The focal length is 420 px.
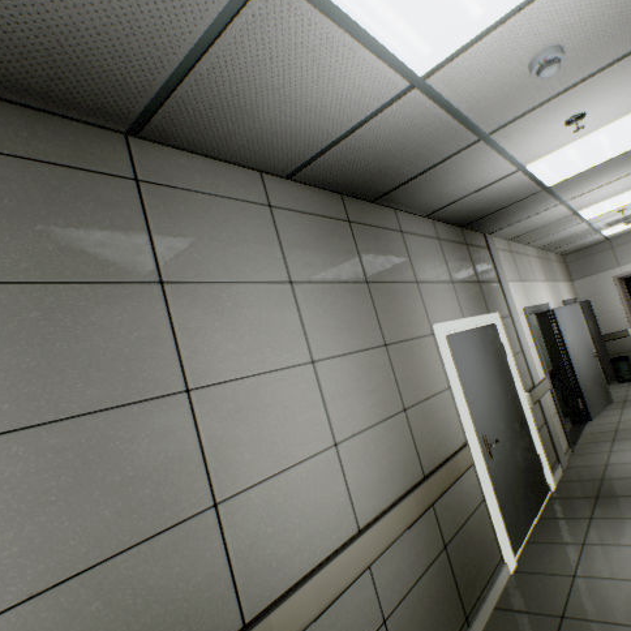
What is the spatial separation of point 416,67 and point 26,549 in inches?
94.8

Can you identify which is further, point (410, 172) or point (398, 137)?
point (410, 172)

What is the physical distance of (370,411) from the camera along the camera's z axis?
2.67m

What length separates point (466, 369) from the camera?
12.8 ft

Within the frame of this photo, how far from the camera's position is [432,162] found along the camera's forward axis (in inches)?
119

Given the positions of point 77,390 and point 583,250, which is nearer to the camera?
point 77,390

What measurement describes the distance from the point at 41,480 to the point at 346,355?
5.59 ft

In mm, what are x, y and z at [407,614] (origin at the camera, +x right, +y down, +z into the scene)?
(541, 1742, 2346)

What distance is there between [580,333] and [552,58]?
22.8 feet

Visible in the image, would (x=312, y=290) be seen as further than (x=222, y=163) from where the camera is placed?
Yes

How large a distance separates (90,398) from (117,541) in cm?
50

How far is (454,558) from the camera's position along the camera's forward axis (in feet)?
9.36

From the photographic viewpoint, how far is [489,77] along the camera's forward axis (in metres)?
2.20

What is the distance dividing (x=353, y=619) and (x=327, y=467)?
0.75m

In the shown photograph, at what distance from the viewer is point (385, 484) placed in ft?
8.39

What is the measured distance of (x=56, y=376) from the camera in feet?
4.86

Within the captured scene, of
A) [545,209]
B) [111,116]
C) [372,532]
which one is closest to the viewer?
[111,116]

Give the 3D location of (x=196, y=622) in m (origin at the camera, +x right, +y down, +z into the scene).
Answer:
(-0.44, 1.14, 1.54)

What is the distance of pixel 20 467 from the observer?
1332mm

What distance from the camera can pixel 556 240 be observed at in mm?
7696

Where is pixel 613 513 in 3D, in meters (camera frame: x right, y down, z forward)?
(2.87, 1.90, 3.78)

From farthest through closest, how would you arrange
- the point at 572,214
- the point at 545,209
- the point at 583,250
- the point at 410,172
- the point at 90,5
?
the point at 583,250 → the point at 572,214 → the point at 545,209 → the point at 410,172 → the point at 90,5

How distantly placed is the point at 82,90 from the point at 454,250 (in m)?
3.86
